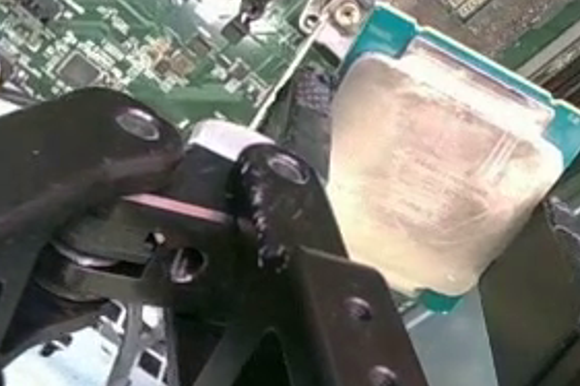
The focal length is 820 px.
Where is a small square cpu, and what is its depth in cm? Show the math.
Pixel: (436, 162)
Edge pixels: (330, 110), (524, 220)
Size in pixels = √((524 - 330)² + (220 - 110)²) = 223 px
Actual size ≈ 4.1 cm
Depth = focal length × actual size / size in pixels = 820 × 4.1 / 223 = 15.1 cm
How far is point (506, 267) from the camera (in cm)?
15.2
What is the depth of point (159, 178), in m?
0.103
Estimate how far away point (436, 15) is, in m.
0.274
